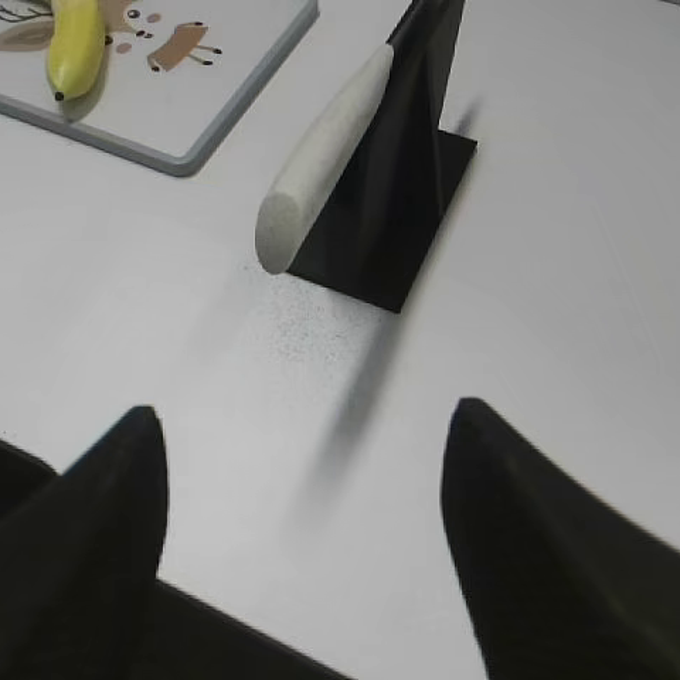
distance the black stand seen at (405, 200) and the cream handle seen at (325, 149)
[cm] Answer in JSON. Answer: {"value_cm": 16.1}
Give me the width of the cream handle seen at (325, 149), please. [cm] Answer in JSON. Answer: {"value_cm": 2.2}
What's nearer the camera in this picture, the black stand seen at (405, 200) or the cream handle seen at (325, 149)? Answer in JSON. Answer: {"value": "cream handle"}
